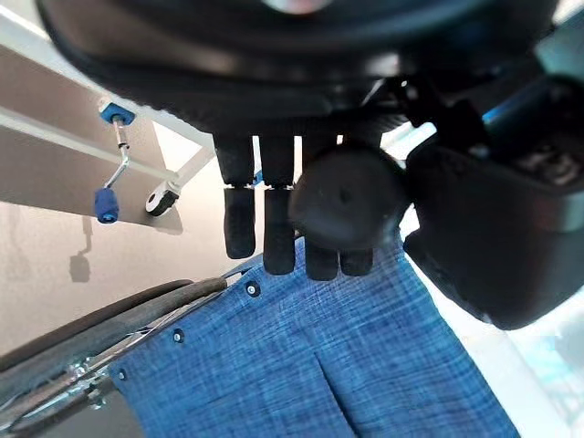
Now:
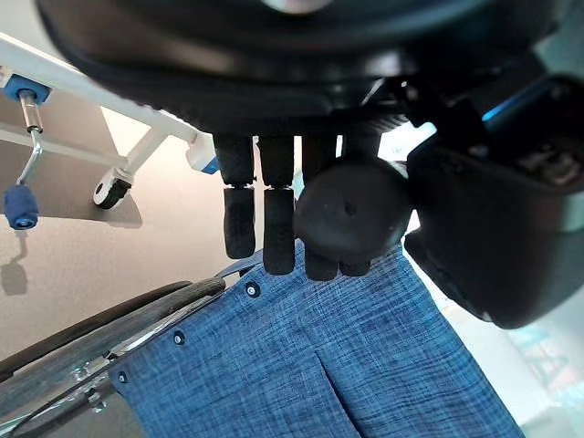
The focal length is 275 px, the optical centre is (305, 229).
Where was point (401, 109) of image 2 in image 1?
on the gripper
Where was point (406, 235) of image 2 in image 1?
on the gripper
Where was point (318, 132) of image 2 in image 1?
on the gripper
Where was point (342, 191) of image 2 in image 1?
moved
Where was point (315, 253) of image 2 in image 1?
on the gripper
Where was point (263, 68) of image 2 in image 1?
on the gripper
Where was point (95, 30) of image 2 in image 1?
on the gripper
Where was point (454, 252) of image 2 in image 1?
on the gripper
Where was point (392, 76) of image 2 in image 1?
on the gripper
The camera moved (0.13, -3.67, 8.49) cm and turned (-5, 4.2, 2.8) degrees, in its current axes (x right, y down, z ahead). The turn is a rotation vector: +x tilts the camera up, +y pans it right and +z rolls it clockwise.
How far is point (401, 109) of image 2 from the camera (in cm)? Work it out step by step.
Same point in image 1: it moves with the camera, so can't triangulate
Depth ≈ 6.6 cm
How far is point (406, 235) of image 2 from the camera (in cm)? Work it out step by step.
Same point in image 1: it moves with the camera, so can't triangulate
Depth ≈ 8.2 cm
